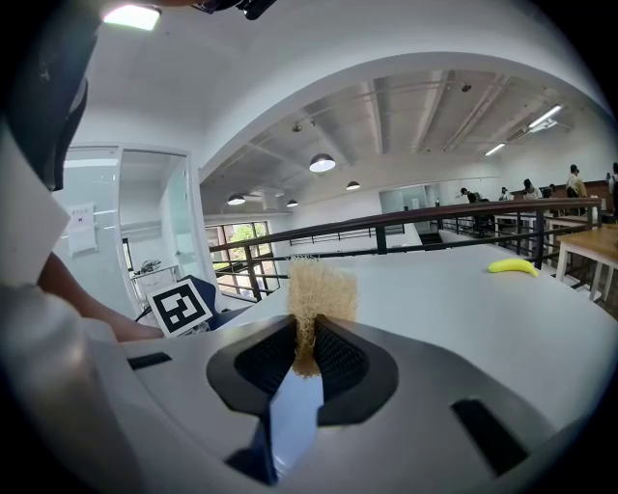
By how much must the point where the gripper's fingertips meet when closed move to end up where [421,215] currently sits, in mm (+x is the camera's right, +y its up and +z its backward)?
(697, 236, -642)

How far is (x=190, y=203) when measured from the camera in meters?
1.659

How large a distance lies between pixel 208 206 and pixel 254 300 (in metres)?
4.563

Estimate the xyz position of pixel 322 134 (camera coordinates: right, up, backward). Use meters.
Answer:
(0.390, 3.106, -3.495)

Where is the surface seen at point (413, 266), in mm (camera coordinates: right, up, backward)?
(468, -94, -562)

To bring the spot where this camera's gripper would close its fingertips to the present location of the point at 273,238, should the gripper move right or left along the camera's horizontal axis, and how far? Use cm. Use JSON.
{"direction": "left", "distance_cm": 32.2}

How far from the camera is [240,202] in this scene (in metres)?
4.245

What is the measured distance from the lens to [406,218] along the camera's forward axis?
799mm

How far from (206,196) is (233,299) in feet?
14.170

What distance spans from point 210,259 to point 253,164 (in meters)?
4.048

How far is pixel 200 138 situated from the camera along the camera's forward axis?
1.682 m

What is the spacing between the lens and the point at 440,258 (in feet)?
1.853

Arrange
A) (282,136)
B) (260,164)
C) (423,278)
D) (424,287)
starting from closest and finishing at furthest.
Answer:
(424,287), (423,278), (282,136), (260,164)

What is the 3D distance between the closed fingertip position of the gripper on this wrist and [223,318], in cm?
122.5

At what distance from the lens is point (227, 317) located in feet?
3.290

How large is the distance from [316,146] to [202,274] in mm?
4658

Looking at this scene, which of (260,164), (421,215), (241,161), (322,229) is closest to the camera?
(421,215)

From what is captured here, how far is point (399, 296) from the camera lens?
385 millimetres

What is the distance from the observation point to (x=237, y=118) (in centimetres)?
128.1

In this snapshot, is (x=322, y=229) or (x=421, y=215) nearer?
(x=421, y=215)

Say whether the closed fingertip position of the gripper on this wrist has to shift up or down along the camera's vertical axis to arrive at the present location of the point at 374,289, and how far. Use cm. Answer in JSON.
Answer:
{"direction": "down", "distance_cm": 9.9}

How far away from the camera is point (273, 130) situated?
3099 millimetres

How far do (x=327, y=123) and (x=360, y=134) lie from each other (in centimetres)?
137.6

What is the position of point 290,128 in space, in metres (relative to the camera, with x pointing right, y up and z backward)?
(-0.459, 3.007, -3.153)

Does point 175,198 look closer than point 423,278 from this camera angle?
No

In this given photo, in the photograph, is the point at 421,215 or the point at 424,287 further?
the point at 421,215

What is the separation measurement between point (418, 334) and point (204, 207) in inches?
235.90
